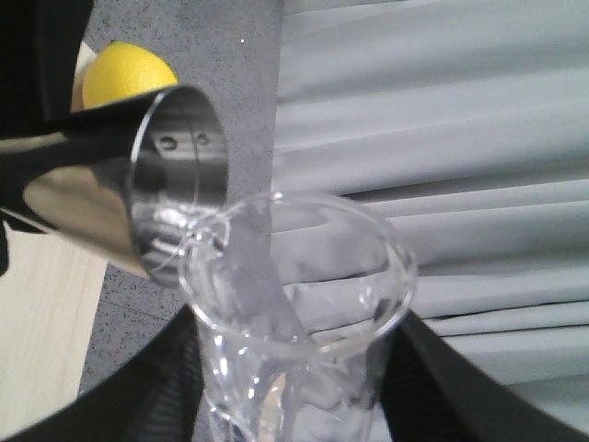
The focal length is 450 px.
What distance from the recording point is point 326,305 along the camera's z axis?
0.122m

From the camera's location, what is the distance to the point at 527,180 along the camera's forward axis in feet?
1.957

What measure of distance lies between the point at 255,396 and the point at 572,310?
1.687 ft

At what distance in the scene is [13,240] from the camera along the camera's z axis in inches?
9.90

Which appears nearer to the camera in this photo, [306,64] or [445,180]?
[445,180]

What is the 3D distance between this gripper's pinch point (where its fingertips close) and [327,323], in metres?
0.010

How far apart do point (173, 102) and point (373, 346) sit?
0.227 feet

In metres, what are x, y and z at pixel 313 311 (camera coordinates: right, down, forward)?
(0.004, 0.027, 0.123)

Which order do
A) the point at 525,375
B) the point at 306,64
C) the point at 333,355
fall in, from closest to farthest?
the point at 333,355
the point at 525,375
the point at 306,64

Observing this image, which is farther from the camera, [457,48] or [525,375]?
[457,48]

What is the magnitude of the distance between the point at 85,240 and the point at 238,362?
5.1cm

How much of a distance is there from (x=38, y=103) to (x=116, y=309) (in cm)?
26.9

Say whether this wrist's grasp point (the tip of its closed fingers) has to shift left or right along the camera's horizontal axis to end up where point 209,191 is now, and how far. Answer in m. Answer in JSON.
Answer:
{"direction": "left", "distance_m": 0.025}

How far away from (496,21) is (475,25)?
0.095ft

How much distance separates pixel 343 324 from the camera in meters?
0.125

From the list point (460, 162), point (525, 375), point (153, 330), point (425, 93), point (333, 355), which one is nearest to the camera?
point (333, 355)

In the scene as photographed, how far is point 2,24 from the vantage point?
0.100m

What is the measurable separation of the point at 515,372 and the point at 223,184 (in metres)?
0.497

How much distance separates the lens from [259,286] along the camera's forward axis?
0.386ft

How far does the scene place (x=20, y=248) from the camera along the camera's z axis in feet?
0.838

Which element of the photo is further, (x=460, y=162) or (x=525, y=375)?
(x=460, y=162)

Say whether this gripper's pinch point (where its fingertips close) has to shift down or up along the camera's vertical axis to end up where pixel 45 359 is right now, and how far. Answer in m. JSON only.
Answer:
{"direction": "down", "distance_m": 0.055}

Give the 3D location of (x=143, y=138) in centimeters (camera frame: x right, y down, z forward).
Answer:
(-3.6, -1.7, 10.6)

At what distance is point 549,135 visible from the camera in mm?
580

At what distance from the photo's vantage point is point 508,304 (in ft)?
1.702

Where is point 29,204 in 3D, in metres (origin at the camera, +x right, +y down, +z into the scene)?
(-0.065, -0.001, 0.110)

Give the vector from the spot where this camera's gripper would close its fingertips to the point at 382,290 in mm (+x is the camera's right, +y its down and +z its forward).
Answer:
(21, -12, -2)
